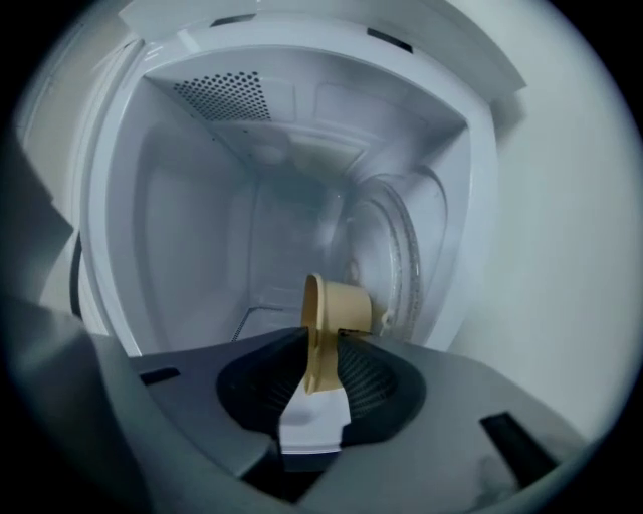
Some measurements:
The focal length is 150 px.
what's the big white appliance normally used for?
it's a microwave, used for heating up food and drinks.
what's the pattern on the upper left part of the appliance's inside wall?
a grid of small dark holes
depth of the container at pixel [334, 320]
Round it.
11 centimetres
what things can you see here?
a white microwave with its door open, a clear round turntable inside it, a tan cup-like object and a gripper with dark fingertips.
